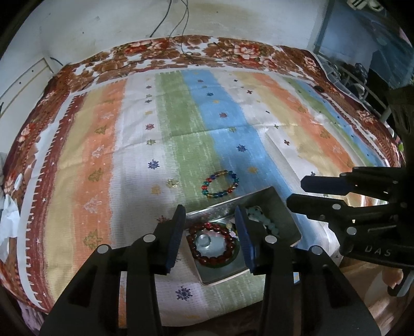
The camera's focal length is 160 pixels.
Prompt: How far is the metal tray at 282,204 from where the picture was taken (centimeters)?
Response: roughly 20.4 cm

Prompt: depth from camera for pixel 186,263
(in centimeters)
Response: roughly 20.2 cm

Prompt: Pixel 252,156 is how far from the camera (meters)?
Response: roughly 0.336 m

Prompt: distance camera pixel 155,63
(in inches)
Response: roughly 23.6 in

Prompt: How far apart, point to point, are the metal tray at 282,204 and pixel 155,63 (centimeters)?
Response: roughly 77.1 cm

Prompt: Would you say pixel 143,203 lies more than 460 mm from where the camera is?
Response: no

